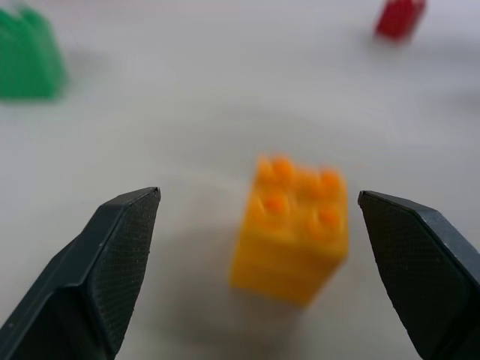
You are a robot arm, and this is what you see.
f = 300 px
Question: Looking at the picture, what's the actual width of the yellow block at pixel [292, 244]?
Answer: Looks like 3.2 cm.

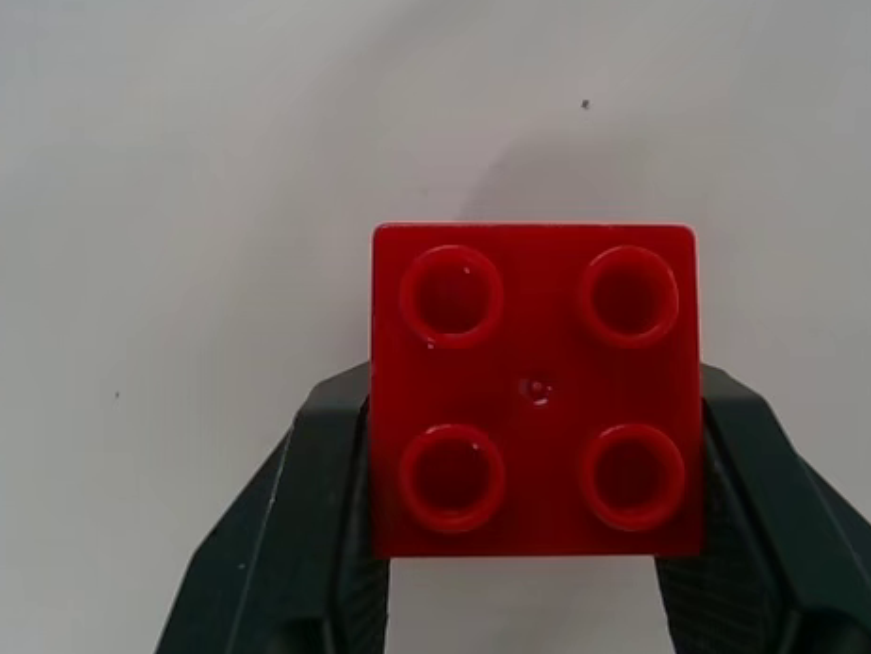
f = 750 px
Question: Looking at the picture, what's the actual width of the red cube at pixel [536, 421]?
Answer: Looks like 3.2 cm.

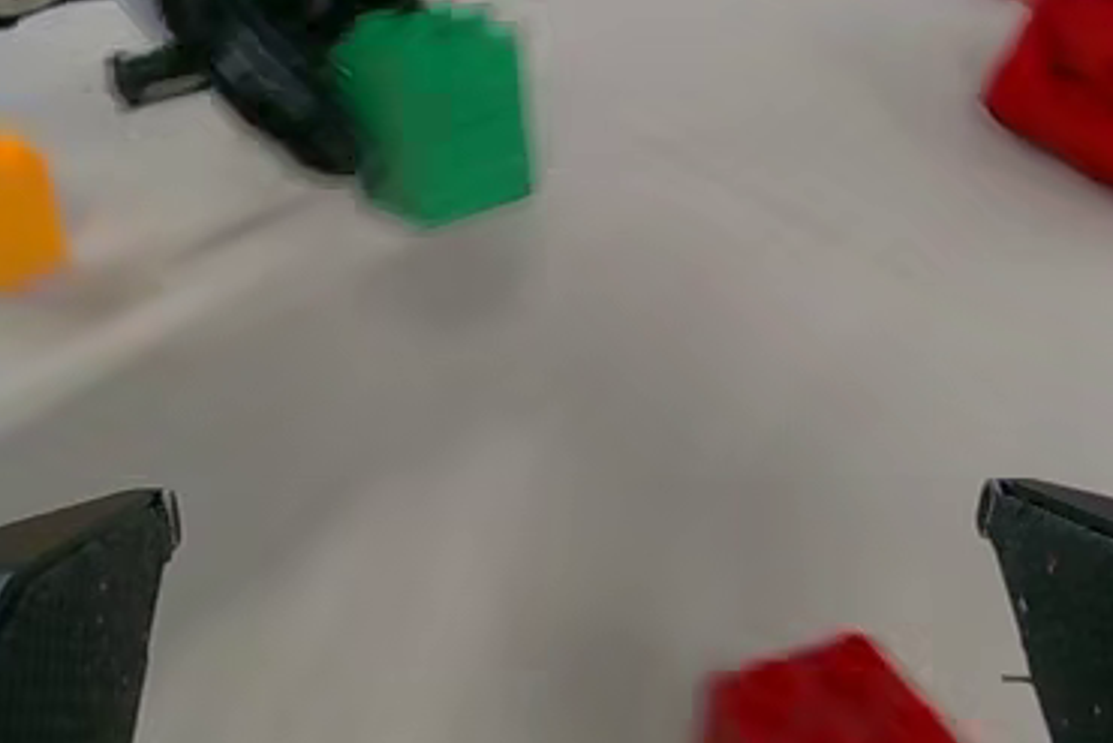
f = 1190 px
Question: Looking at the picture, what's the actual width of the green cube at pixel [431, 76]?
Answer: Looks like 4.1 cm.

